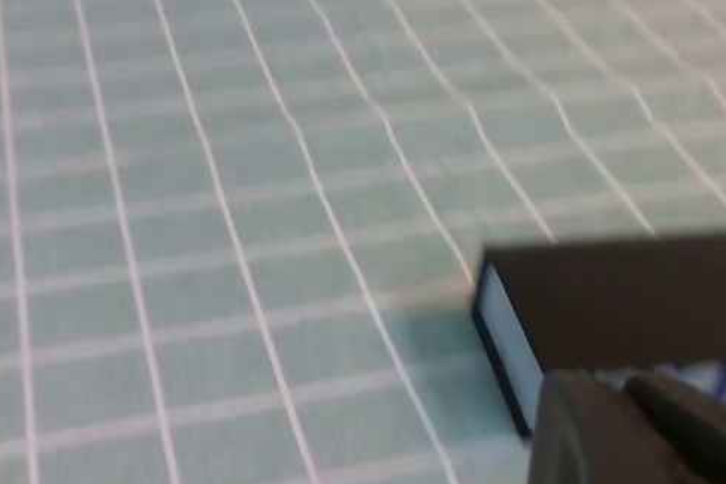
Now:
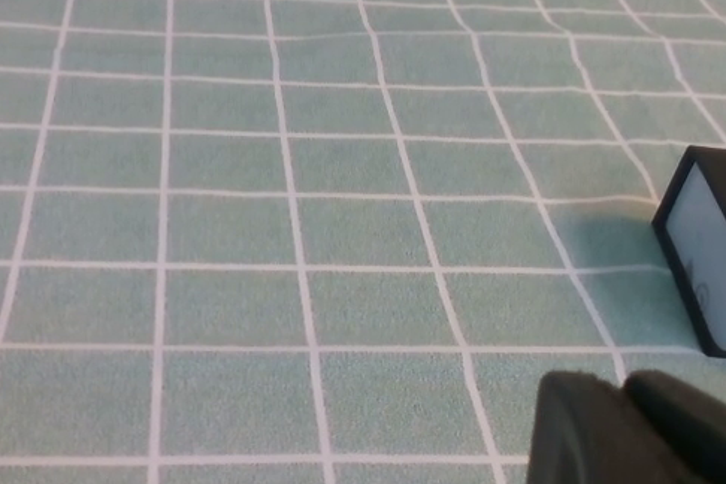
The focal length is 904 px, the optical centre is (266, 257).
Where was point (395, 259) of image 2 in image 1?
[247, 393]
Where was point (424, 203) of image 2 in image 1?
[270, 326]
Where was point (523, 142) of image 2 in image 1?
[353, 242]
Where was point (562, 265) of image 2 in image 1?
[394, 367]
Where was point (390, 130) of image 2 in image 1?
[231, 246]
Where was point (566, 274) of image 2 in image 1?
[399, 378]
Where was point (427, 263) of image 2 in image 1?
[277, 391]
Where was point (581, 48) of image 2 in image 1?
[396, 129]
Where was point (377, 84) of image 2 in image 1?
[215, 197]
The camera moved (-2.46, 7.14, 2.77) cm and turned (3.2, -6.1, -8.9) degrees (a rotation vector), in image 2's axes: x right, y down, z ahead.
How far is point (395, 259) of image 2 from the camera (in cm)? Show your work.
Match in image 1: (247, 393)
Lens distortion: small
With the camera's turn undone = (247, 393) rotated by (-3.2, 6.1, 8.9) degrees = (318, 448)
Parallax in y = 448 - 259 = 189 px
Pixels from centre = 448 - 257 = 191 px
Depth = (focal length × move down - pixels from centre × move ahead) / parallax = (904 × 7.14 - 191 × 2.77) / 189 = (6454.56 - 529.07) / 189 = 5925.49 / 189 = 31.4 cm
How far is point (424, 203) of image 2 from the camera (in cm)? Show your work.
Match in image 1: (270, 326)
Lens distortion: small
With the camera's turn undone = (270, 326) rotated by (-3.2, 6.1, 8.9) degrees = (352, 385)
Parallax in y = 385 - 203 = 182 px
Pixels from centre = 385 - 257 = 128 px
Depth = (focal length × move down - pixels from centre × move ahead) / parallax = (904 × 7.14 - 128 × 2.77) / 182 = (6454.56 - 354.56) / 182 = 6100 / 182 = 33.5 cm
